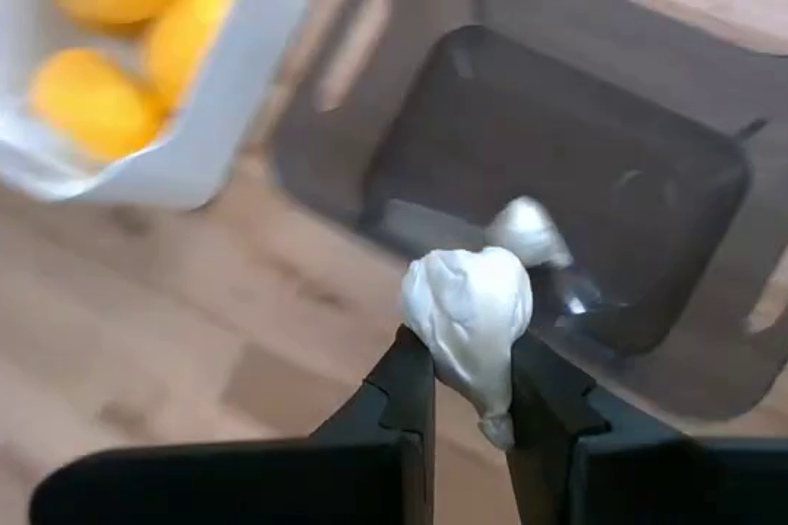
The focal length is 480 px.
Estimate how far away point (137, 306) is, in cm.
28.0
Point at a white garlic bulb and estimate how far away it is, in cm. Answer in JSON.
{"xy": [464, 286], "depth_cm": 9.8}
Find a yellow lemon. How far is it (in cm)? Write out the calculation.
Location: (186, 28)
Edge pixels: (150, 28), (204, 56)
Size in pixels = sqrt((204 - 150)**2 + (56 - 28)**2) = 61 px
Real size ~ 3.0 cm
Depth = focal length * real size / size in pixels = 480 * 3.0 / 61 = 23.6 cm
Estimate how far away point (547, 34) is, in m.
0.251
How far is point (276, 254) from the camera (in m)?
0.268
